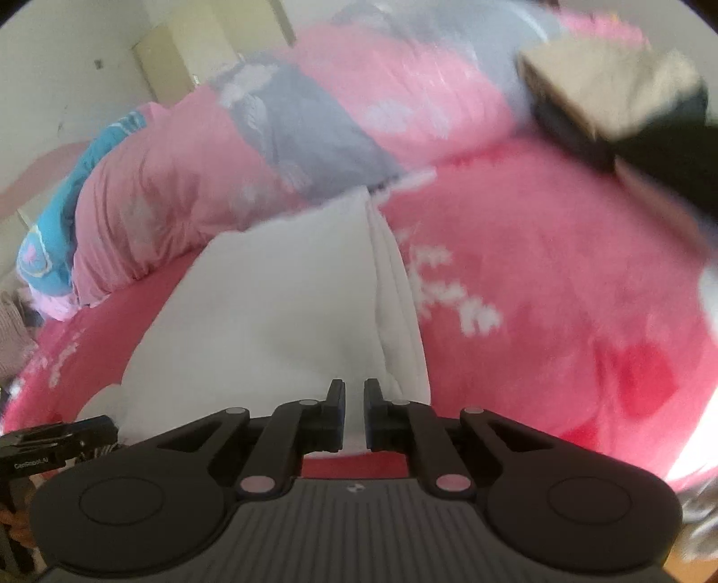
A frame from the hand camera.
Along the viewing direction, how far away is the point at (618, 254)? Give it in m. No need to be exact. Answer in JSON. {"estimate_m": 0.20}
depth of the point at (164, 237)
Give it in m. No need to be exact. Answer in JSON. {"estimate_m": 0.51}
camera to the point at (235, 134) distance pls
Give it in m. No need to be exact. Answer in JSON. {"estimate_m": 0.39}
